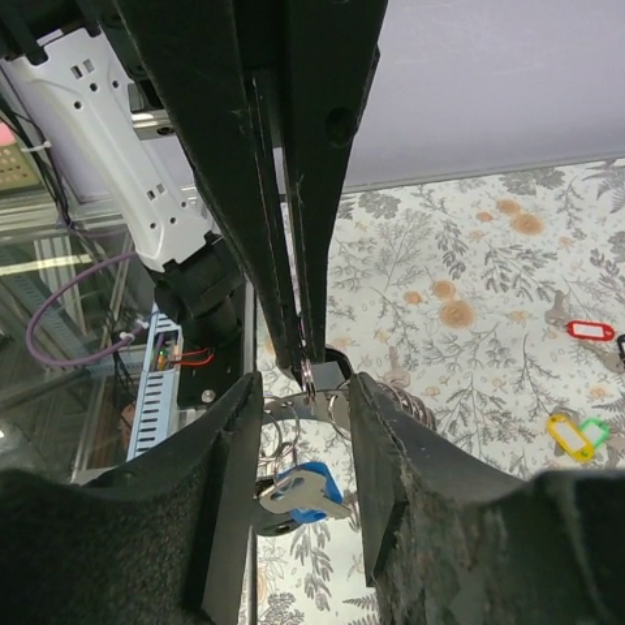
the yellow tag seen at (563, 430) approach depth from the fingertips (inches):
5.7
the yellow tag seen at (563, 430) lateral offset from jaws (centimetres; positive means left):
-24.0
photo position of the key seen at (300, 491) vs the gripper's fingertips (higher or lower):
lower
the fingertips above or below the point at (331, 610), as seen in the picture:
above
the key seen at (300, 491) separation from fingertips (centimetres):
6.8
